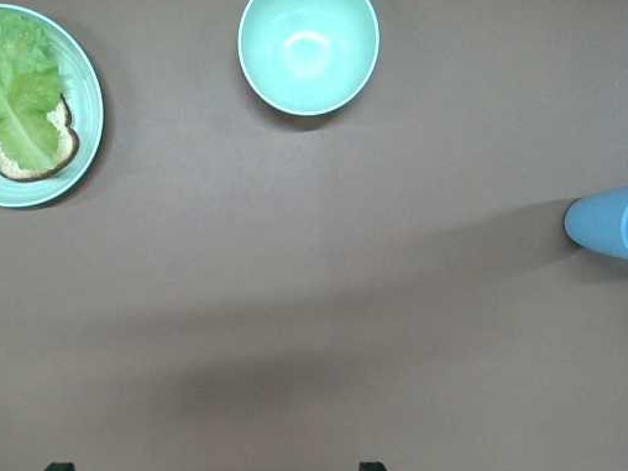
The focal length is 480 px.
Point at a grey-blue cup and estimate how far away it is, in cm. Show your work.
Position in the image: (603, 221)
Opposite edges: (602, 192), (602, 252)
Size in the image = 252 - 192 = 60 px
True size: about 6.3 cm
Distance from the camera = focal length * true size / size in the image = 480 * 6.3 / 60 = 50.4 cm
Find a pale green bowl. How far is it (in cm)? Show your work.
Position in the image: (309, 42)
Opposite edges: (239, 52), (377, 52)
Size in the image = 377 - 239 = 138 px
True size: about 13.4 cm
Distance from the camera = focal length * true size / size in the image = 480 * 13.4 / 138 = 46.6 cm
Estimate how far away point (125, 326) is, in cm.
55.6
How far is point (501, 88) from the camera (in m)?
0.515
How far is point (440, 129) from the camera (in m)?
0.522
